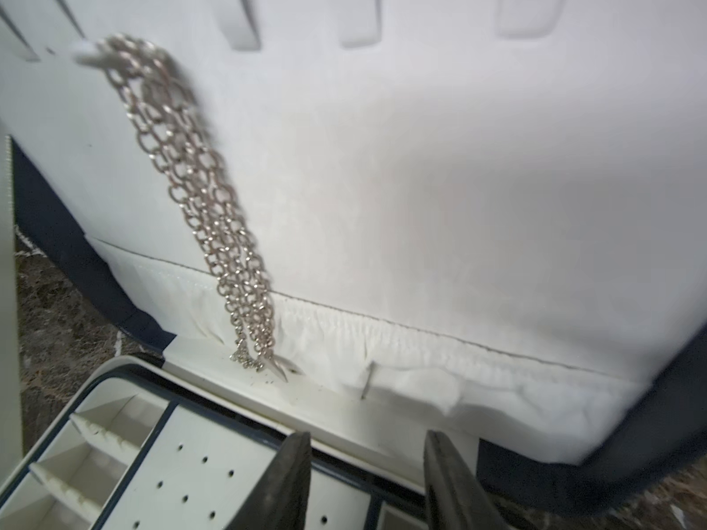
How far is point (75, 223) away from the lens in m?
0.15

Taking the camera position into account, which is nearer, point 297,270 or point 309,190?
point 309,190

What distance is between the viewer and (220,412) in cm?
14.6

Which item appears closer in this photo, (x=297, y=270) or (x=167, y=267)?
(x=297, y=270)

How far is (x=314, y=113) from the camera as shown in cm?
6.8

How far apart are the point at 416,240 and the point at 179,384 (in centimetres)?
14.8

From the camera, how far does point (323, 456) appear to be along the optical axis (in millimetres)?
126

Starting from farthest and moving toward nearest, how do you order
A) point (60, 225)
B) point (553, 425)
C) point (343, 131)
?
point (60, 225), point (553, 425), point (343, 131)

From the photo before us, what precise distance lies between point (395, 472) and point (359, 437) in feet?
0.06

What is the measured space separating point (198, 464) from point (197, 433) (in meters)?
0.01

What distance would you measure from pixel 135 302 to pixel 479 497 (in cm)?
19.6

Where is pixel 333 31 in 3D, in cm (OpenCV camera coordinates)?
(-0.4, -4.1, 5.7)

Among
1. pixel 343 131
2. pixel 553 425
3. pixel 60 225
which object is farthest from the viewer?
pixel 60 225

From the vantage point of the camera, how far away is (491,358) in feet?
0.30

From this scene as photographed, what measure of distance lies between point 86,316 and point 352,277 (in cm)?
32.0

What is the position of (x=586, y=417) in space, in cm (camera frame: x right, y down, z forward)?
(7.2, 4.4, 8.8)

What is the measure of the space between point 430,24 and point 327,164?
34 mm

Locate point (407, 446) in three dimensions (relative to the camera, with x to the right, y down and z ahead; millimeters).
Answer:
(23, 70, 120)

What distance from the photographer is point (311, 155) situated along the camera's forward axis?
0.07 meters

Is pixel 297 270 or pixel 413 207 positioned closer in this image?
pixel 413 207

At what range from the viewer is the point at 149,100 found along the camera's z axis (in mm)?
78

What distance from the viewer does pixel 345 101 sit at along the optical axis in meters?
0.06

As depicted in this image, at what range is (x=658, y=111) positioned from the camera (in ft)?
0.15
